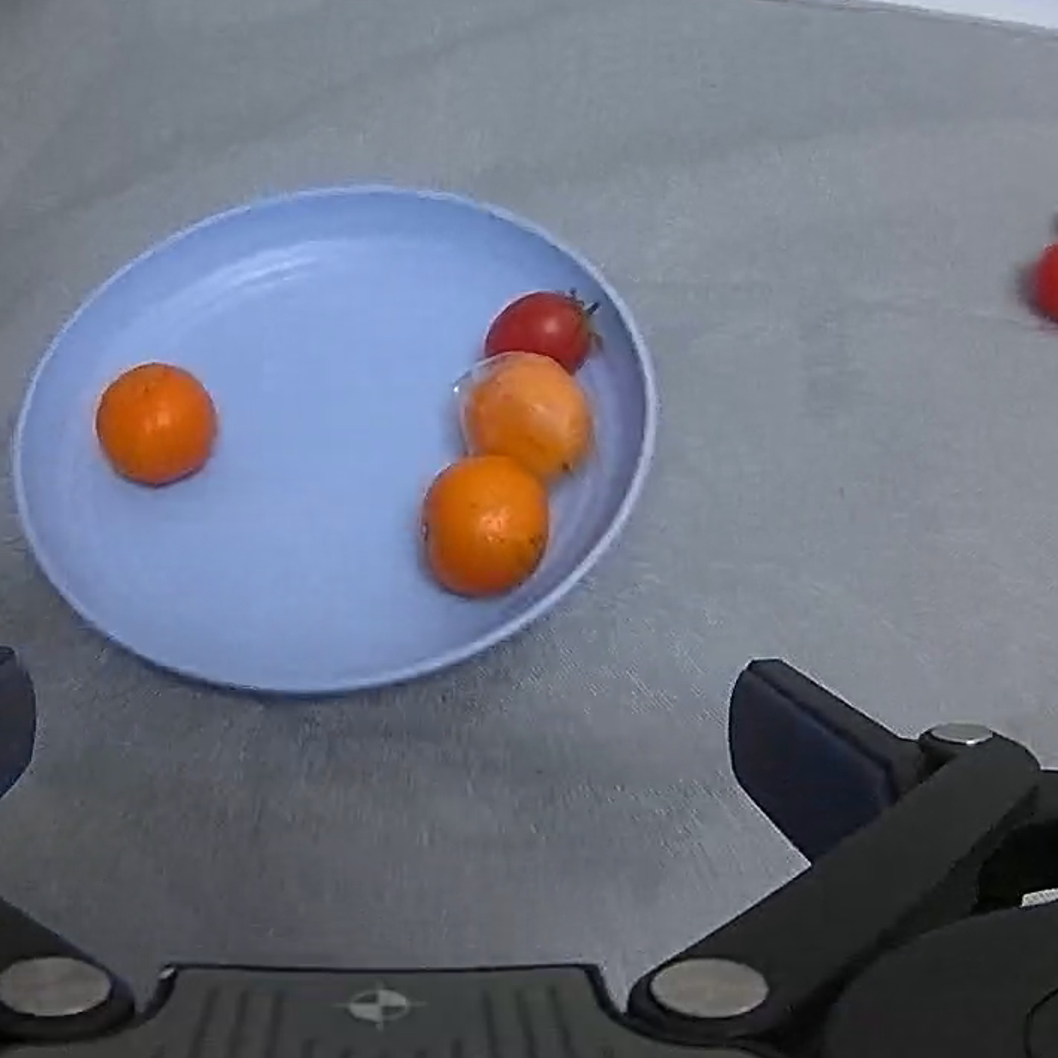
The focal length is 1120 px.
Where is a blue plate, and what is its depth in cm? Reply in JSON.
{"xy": [306, 295], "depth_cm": 38.9}
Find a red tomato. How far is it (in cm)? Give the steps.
Location: (544, 328)
Endpoints: (493, 320), (595, 338)
Apparent size = √((595 - 493)² + (338 - 320)²) = 104 px
True size ≈ 3.2 cm
Distance = focal length · true size / apparent size = 1120 · 3.2 / 104 = 34.5 cm
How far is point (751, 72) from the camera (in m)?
0.455
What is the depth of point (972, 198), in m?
0.385
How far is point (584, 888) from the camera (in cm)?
24.7
